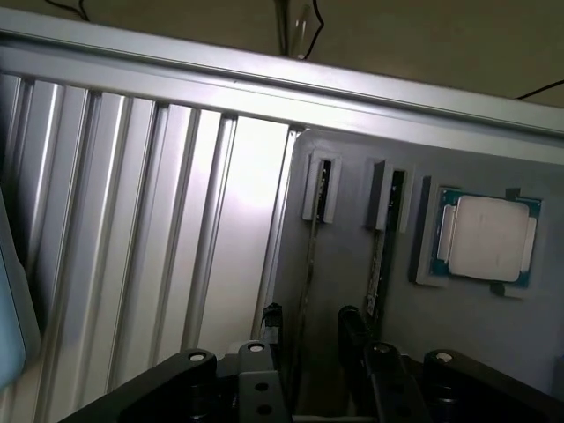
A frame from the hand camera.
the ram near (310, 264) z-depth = 19.1 cm.
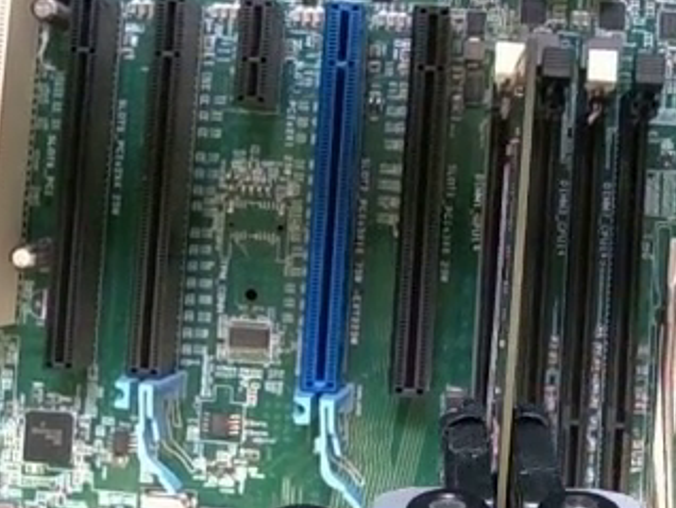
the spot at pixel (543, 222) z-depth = 19.3 cm.
